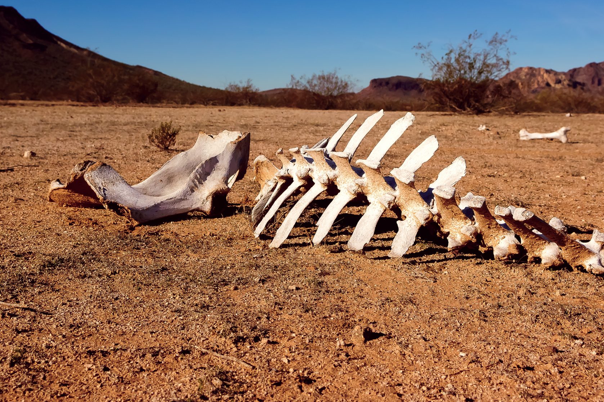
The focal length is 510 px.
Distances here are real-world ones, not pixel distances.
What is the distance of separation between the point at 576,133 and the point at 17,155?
1288 cm

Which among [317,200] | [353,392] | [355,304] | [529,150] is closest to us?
[353,392]

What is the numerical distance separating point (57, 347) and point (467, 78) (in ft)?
68.0

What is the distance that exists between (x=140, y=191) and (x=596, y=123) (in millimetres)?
16291

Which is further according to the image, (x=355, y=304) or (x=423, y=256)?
(x=423, y=256)

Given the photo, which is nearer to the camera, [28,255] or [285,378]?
[285,378]

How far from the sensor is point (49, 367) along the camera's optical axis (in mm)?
2190

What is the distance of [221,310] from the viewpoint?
9.08 ft

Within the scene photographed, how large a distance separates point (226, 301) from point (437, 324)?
3.78 feet

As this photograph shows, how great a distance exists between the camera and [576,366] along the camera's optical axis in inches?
87.1

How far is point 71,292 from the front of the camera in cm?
297

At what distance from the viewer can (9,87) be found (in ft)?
102

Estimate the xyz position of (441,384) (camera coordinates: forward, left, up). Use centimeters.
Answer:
(209, -57, -75)

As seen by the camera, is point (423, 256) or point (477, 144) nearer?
point (423, 256)

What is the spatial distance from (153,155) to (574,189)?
6112mm

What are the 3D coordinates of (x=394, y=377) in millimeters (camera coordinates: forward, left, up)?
(2142, -387, -737)

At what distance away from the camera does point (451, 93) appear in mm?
21139

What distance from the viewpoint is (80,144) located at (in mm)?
9391

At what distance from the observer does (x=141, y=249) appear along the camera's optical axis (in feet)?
12.4

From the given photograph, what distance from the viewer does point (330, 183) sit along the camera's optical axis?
12.2 feet

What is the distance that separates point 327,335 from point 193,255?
1.52 metres

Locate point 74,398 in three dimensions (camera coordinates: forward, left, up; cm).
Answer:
(198, 86, -75)

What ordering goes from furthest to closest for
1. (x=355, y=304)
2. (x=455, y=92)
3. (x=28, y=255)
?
(x=455, y=92)
(x=28, y=255)
(x=355, y=304)
